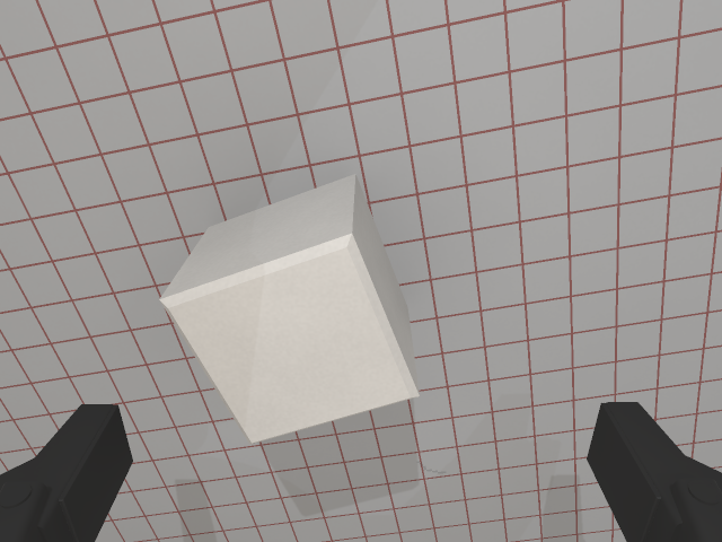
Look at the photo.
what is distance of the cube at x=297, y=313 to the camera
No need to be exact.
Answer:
approx. 93 mm
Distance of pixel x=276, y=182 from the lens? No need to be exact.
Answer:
approx. 119 mm
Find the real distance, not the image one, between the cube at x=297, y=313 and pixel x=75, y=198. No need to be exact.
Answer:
approx. 65 mm
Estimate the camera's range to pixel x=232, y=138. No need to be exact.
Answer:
approx. 115 mm
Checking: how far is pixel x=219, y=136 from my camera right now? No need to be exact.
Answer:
approx. 115 mm
